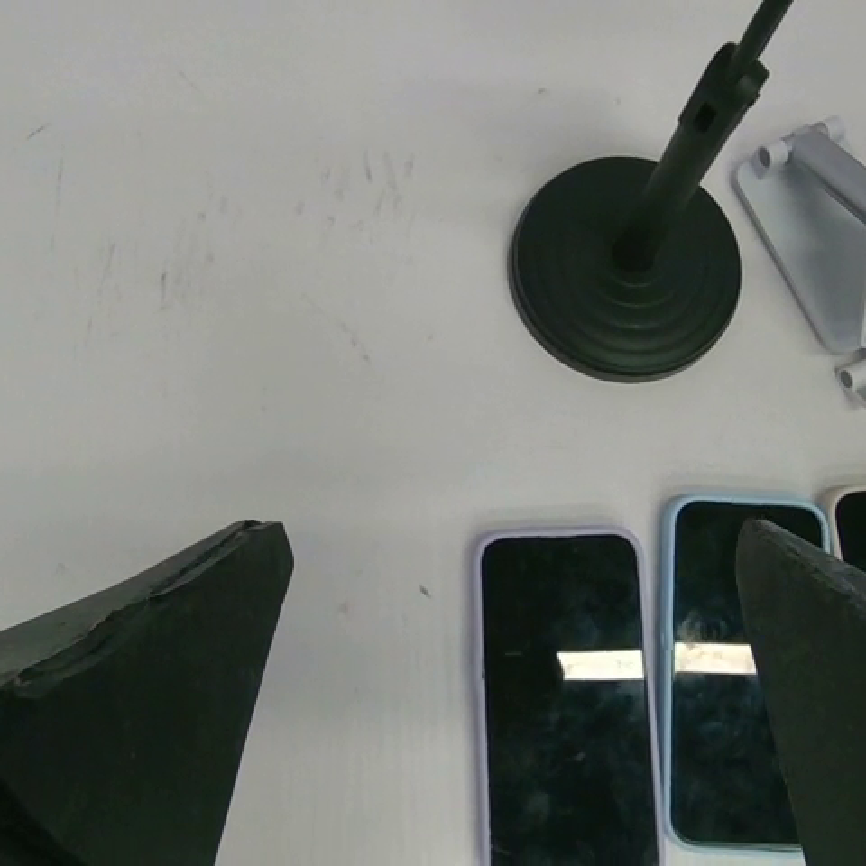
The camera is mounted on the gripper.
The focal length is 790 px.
What is the depth gap between the gripper fingertips and the black stand located at x=625, y=248, along the approach direction only (m)? Tell me briefly. About 0.216 meters along the axis.
How far is the phone located at x=565, y=720 from my fingertips (m)? Tell me briefly. Something like 0.207 meters.
Estimate the left/right move needed to align the gripper with the black stand located at x=625, y=248. (Unit: m) Tell me briefly. 0.050 meters to the right, roughly.
